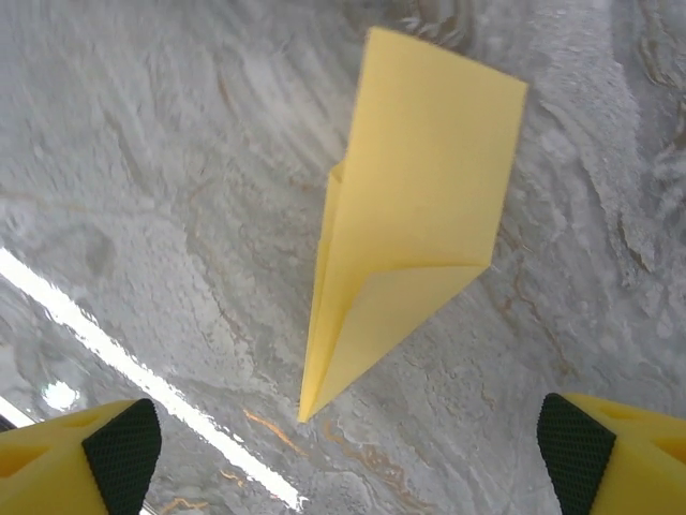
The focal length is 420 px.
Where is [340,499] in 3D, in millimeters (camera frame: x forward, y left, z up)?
(217, 2, -126)

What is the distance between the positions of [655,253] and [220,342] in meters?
0.256

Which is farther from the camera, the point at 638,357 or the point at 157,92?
the point at 638,357

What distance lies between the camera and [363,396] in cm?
22.0

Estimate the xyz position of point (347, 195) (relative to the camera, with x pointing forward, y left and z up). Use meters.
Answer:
(0.193, -0.002, 0.029)

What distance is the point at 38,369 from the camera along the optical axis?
0.198 meters

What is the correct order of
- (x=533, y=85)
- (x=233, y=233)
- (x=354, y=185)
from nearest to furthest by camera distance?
(x=354, y=185)
(x=233, y=233)
(x=533, y=85)

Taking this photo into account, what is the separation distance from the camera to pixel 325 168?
0.724 feet

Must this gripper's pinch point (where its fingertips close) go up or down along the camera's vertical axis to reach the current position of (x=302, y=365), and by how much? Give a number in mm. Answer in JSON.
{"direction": "down", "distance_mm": 20}

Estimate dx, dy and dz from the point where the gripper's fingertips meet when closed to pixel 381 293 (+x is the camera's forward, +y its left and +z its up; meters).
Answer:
(0.115, -0.017, 0.018)

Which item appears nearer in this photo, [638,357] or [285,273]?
[285,273]

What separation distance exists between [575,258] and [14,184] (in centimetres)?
29.7

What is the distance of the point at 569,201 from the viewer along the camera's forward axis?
9.48 inches

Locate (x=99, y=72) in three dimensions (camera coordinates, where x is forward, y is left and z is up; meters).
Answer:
(0.206, 0.122, 0.092)

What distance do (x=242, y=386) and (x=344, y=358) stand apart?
0.176ft

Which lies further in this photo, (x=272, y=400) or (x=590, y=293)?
(x=590, y=293)

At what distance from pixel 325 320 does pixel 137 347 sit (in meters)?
0.094

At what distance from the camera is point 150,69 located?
8.26 inches

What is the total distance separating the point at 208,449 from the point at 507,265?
0.186 meters

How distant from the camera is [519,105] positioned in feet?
0.733

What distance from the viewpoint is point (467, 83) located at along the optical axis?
8.12 inches

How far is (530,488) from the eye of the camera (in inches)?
9.15

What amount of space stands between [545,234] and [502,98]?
0.262 ft

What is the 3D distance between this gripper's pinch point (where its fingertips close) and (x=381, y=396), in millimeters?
135

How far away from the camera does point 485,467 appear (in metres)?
0.229

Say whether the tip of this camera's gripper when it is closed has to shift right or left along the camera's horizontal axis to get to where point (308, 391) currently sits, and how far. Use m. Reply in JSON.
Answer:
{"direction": "left", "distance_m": 0.019}

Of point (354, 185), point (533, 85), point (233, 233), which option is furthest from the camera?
point (533, 85)
